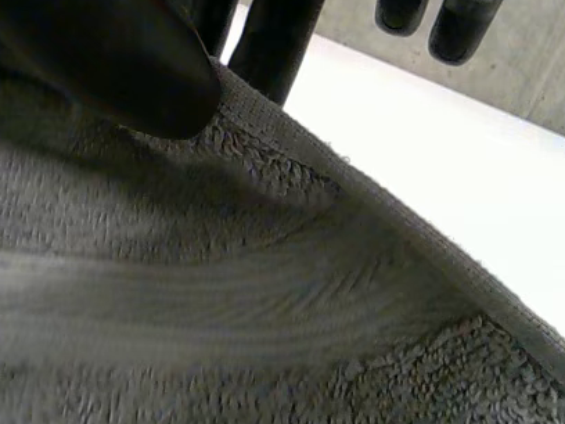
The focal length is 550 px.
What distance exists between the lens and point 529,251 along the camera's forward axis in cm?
30.1

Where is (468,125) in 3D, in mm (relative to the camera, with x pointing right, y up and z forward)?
(161, 76, 485)

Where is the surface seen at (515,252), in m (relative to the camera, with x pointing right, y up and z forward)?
(0.121, -0.021, 0.297)

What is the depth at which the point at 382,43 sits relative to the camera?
64.2cm

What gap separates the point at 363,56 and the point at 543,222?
36.4 centimetres

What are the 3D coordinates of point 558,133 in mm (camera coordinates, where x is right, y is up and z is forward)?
(263, 76, 538)

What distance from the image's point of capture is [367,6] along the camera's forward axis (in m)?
0.645

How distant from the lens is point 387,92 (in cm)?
51.3

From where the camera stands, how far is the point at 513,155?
0.436m

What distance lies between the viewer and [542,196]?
1.218 feet

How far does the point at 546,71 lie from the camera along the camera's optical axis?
53.9 centimetres

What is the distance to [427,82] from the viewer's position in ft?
1.960

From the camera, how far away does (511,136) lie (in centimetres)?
48.8
